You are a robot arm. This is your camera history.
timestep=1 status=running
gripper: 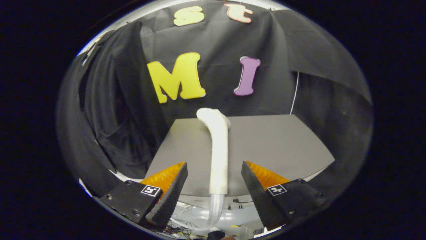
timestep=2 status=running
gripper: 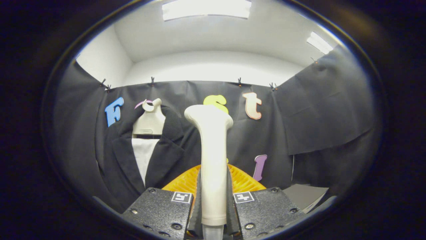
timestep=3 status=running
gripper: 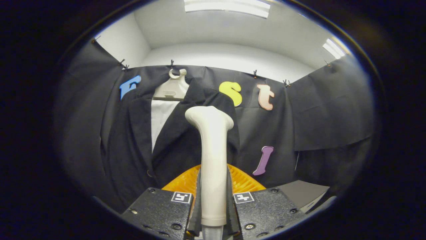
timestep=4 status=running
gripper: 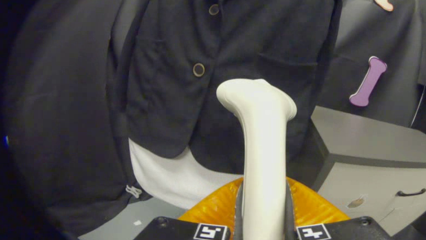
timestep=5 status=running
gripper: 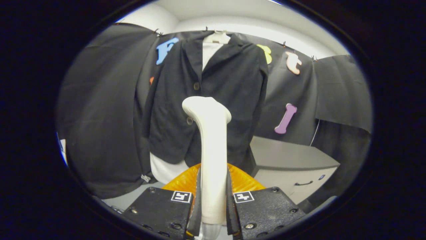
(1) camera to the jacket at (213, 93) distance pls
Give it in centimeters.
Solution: 32.9 cm
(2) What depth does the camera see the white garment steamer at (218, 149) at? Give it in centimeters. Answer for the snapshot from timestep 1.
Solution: 19.8 cm
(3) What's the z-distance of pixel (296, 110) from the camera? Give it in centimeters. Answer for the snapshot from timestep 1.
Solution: 64.1 cm
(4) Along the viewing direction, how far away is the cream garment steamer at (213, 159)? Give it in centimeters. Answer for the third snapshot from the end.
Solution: 10.9 cm
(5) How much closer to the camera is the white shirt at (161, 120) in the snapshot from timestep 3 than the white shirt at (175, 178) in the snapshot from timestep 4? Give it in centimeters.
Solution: 10.1 cm
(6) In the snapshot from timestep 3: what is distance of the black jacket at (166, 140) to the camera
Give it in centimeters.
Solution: 22.1 cm
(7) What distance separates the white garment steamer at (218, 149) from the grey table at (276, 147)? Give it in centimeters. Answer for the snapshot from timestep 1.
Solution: 14.9 cm
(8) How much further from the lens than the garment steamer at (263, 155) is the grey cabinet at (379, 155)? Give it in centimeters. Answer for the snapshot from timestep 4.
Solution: 6.5 cm
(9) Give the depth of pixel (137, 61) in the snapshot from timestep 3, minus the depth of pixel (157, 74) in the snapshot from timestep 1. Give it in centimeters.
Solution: 66.2 cm
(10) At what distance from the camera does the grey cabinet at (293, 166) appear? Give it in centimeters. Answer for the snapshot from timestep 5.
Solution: 23.5 cm
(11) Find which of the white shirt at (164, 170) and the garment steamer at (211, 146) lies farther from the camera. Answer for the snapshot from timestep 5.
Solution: the white shirt
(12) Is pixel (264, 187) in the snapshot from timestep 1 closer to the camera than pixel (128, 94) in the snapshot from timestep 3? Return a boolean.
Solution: true
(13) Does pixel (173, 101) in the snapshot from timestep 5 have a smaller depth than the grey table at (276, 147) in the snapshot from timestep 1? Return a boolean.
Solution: false
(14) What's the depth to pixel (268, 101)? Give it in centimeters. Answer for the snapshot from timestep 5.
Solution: 76.9 cm
